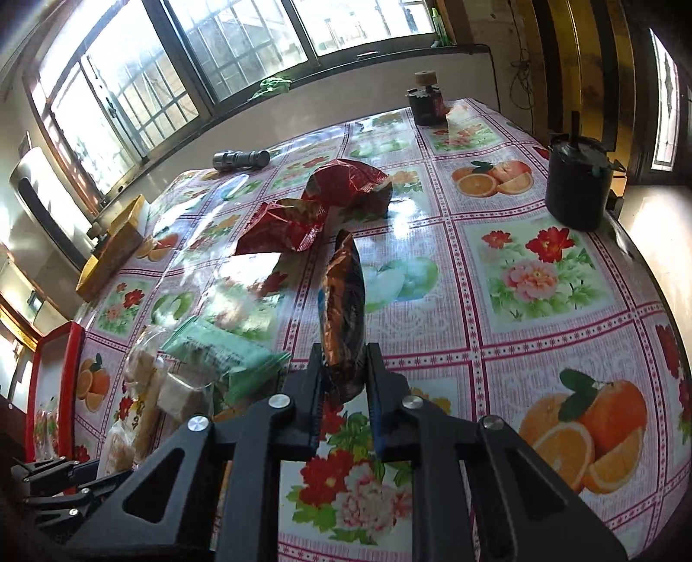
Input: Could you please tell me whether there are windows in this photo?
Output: Yes, there are.
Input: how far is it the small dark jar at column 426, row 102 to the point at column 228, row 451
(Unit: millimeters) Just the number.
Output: 461
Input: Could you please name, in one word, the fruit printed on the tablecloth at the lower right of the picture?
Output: Orange
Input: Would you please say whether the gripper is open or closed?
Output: The gripper is closed on a dark, shiny packet.
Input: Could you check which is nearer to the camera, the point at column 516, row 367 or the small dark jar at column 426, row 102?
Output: point at column 516, row 367
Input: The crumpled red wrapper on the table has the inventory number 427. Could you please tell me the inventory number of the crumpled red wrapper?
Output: The inventory number of the crumpled red wrapper is 427.
